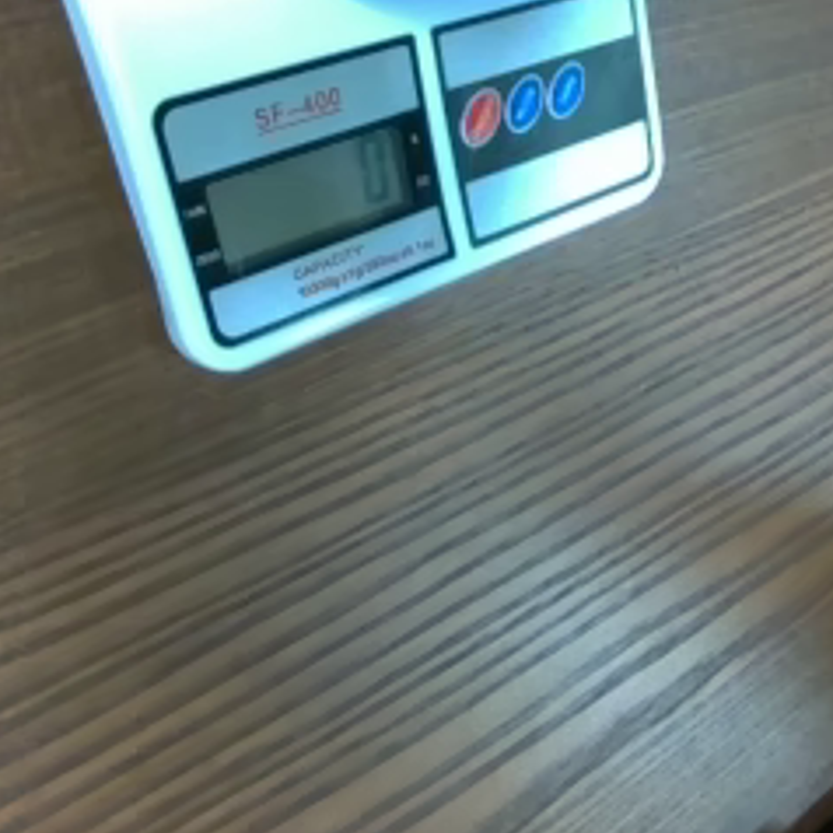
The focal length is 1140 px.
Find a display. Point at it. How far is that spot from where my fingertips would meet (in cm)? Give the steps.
Where the fingertips would meet: pixel (463, 758), depth: about 9.5 cm
Display: pixel (299, 201), depth: about 25.7 cm
Forward = object depth - fingertip depth = 25.7 - 9.5 = 16.2 cm
Right of the fingertips: about -3.9 cm
Down from the fingertips: about -6.9 cm
Straight-line distance = sqrt(forward^2 + right^2 + down^2) = sqrt(16.2^2 + (-3.9)^2 + (-6.9)^2) = 18.0 cm
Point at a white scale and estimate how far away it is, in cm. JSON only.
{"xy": [383, 124], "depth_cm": 26.7}
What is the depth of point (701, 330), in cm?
36.1
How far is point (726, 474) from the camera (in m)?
0.37
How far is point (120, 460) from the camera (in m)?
0.26
